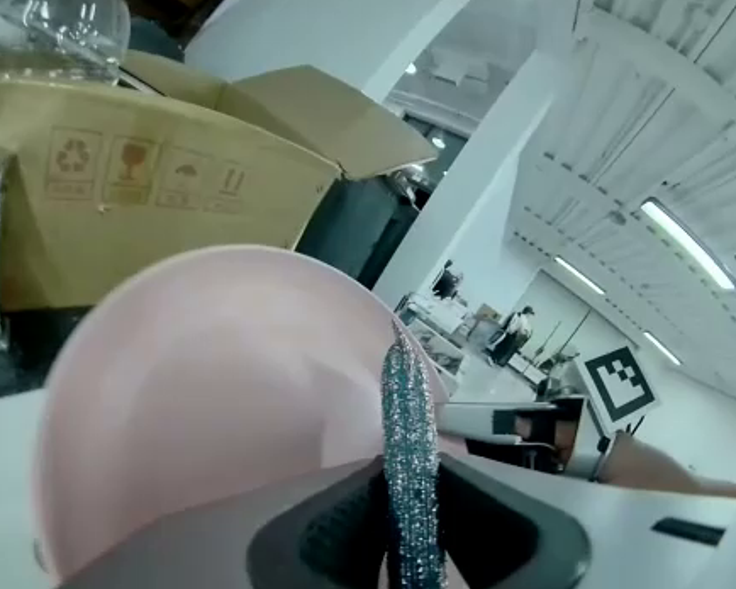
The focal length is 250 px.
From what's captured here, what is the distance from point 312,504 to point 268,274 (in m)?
0.12

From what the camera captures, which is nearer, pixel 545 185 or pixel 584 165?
pixel 584 165

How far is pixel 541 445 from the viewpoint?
14.6 cm

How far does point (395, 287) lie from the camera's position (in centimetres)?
147.8

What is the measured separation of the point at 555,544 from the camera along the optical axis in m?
0.03

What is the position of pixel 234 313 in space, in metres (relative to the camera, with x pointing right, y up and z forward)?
(-0.070, -0.009, 0.129)

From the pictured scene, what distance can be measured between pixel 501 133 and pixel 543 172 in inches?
83.85

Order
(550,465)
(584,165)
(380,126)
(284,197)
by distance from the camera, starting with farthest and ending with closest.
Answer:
(584,165) > (380,126) > (284,197) > (550,465)

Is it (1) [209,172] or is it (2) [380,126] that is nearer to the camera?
(1) [209,172]

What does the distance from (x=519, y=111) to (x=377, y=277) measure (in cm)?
131.5

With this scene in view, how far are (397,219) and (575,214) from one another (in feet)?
10.14

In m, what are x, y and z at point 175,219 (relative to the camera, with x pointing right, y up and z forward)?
(-0.237, 0.095, 0.282)

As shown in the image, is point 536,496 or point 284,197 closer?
point 536,496

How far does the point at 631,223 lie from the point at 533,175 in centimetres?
138.6

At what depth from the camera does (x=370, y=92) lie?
0.65 m

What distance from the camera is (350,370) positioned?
0.605 feet

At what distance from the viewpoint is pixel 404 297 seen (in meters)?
1.12

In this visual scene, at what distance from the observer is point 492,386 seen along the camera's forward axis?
3502mm

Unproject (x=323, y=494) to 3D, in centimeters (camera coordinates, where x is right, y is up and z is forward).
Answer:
(-1.5, -6.0, 6.4)

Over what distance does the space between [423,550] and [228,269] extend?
0.490 ft

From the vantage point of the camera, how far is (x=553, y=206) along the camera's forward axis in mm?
3097

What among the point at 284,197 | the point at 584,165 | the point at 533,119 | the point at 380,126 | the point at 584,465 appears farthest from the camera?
the point at 584,165

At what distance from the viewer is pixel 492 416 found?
16.7cm
